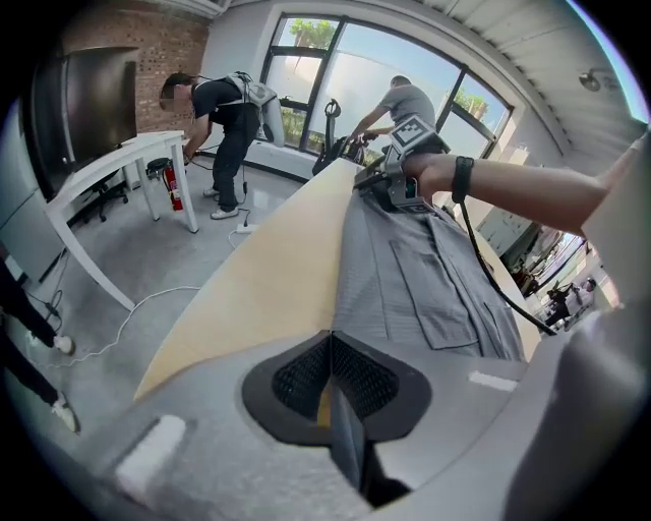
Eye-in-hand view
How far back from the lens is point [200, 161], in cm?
About 182.7 cm
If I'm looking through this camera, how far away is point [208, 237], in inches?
About 40.7 in
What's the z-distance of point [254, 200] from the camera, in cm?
About 153.0 cm
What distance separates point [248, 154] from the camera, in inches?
About 76.5 in
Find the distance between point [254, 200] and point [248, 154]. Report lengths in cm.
About 113.7 cm
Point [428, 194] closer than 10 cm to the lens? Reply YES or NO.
NO
